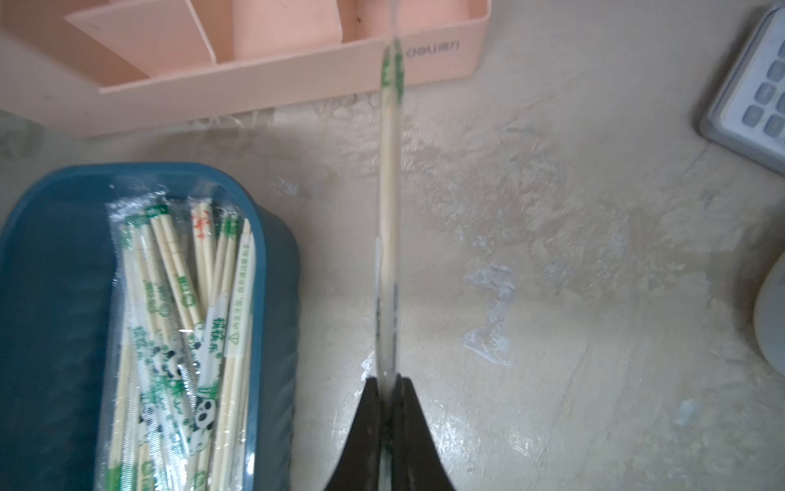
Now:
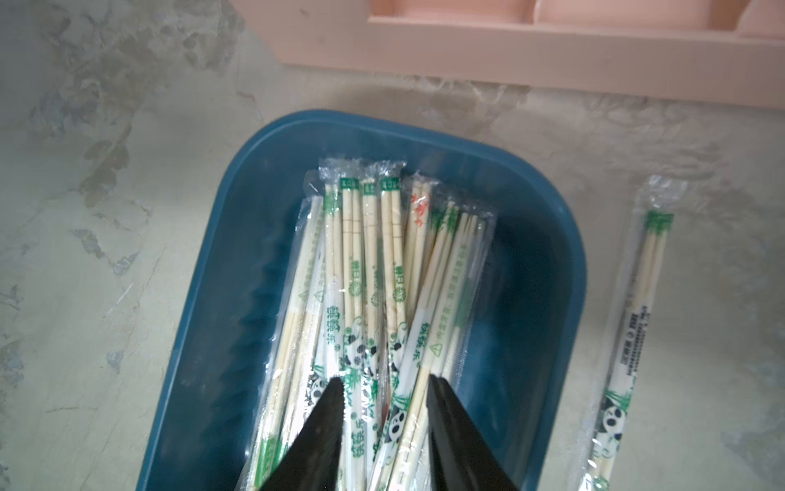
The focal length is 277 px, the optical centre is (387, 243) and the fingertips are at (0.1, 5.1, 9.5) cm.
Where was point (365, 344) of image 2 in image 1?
[163, 351]
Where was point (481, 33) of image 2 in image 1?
[185, 80]
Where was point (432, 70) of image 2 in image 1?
[192, 114]
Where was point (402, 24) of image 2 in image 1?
[125, 88]
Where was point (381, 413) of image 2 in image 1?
[190, 408]
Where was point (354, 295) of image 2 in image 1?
[153, 311]
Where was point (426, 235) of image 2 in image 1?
[211, 245]
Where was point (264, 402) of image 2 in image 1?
[107, 434]
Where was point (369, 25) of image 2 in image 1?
[104, 95]
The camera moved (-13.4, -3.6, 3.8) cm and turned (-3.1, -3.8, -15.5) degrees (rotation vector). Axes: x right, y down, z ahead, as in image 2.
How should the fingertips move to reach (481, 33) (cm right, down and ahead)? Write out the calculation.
Same point in image 1: (185, 80)
Lens distortion: small
Corrected for the turn = (185, 80) rotated by (3.1, 3.8, 15.5) degrees = (256, 20)
Disparity in x = 256 − 481 = -225 px
Pixels from centre = 256 − 387 = -131 px
Depth = (focal length × move right − pixels from centre × move ahead) ÷ disparity = (277 × (-13.4) − (-131) × 3.8) ÷ (-225) = (-3711.8 − (-497.8)) ÷ (-225) = -3214 ÷ (-225) = 14.3 cm
Right of the camera ≈ 4.9 cm
Down from the camera ≈ -10.2 cm
From the fingertips = (right, down, depth) − fingertips = (4.9, -10.2, 14.3) − (0.1, 5.1, 9.5) = (4.8, -15.3, 4.8) cm
Between the fingers? no
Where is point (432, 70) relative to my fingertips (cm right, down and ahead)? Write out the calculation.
Same point in image 1: (192, 114)
Lens distortion: small
Corrected for the turn = (192, 114) rotated by (3.1, 3.8, 15.5) degrees = (255, 56)
Disparity in x = 255 − 432 = -177 px
Pixels from centre = 255 − 387 = -132 px
Depth = (focal length × move right − pixels from centre × move ahead) ÷ disparity = (277 × (-13.4) − (-132) × 3.8) ÷ (-177) = (-3711.8 − (-501.6)) ÷ (-177) = -3210.2 ÷ (-177) = 18.1 cm
Right of the camera ≈ 3.0 cm
Down from the camera ≈ -10.5 cm
From the fingertips = (right, down, depth) − fingertips = (3.0, -10.5, 18.1) − (0.1, 5.1, 9.5) = (2.9, -15.6, 8.6) cm
Between the fingers? no
